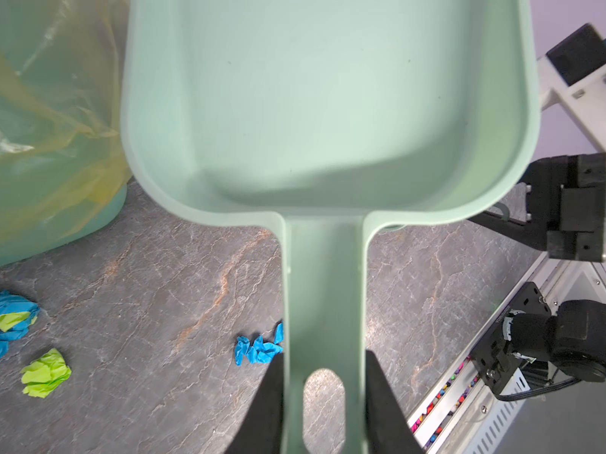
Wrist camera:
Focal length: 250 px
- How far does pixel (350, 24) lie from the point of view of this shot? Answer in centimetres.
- 11.3 centimetres
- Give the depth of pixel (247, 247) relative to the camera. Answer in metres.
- 0.325 metres
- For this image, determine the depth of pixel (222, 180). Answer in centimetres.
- 12.2 centimetres
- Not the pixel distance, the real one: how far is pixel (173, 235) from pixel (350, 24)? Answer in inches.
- 10.8 inches
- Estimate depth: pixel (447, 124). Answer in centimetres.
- 10.9 centimetres
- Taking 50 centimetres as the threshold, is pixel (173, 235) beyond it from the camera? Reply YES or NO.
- NO
